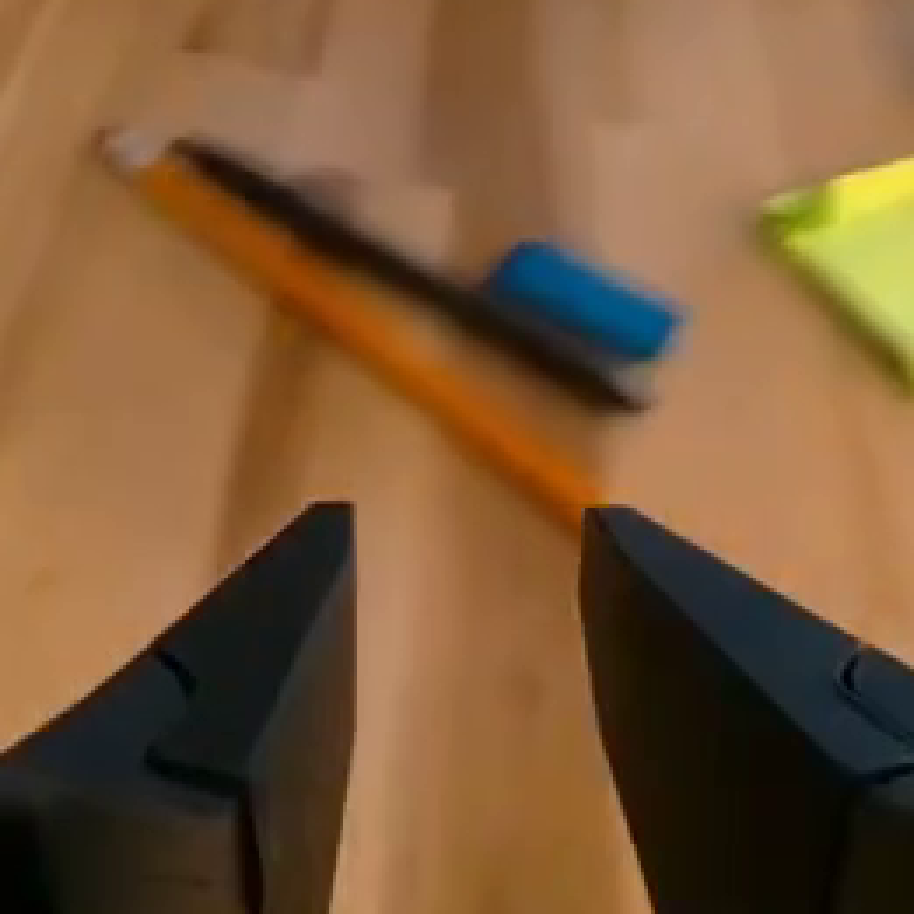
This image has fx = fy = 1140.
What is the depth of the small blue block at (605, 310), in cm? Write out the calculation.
Actual size: about 4.8 cm
Edge pixels: (503, 259), (669, 342)
Apparent size = sqrt((669 - 503)^2 + (342 - 259)^2) = 186 px
Depth = focal length * actual size / apparent size = 1140 * 4.8 / 186 = 29.4 cm
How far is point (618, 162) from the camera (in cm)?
34.9
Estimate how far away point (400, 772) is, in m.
0.22
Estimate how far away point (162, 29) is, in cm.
35.4
